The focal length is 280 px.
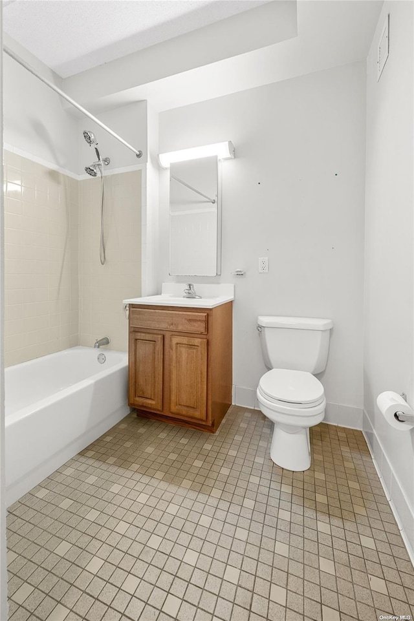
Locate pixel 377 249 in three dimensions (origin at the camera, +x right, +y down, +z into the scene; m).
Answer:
(0.95, -0.34, 1.58)

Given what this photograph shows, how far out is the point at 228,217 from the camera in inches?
87.3

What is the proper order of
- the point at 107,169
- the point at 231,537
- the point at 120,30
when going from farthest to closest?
the point at 107,169 → the point at 120,30 → the point at 231,537

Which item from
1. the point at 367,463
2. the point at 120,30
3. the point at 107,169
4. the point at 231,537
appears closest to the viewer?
the point at 231,537

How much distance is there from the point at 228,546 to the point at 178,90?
2.76 meters

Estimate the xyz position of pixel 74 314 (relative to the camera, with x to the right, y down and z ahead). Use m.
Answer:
(-1.23, 0.04, 2.65)

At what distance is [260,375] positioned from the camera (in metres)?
2.20

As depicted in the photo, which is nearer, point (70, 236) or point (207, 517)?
point (207, 517)

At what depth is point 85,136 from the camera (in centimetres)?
217

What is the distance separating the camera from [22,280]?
6.96ft

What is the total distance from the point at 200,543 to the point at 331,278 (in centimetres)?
167

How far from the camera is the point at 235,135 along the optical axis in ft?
7.09

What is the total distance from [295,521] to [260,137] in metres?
2.35

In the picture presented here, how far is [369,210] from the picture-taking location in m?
1.76

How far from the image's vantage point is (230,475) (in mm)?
1478

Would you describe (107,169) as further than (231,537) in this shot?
Yes

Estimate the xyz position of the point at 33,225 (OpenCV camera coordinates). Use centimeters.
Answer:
(-134, -65, 218)

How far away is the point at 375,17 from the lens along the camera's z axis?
5.05ft

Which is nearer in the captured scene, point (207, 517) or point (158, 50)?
point (207, 517)

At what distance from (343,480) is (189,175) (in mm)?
2282

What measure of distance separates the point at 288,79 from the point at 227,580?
2.80 m

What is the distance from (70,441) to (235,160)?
2.20 meters

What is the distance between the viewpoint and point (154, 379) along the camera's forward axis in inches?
76.9
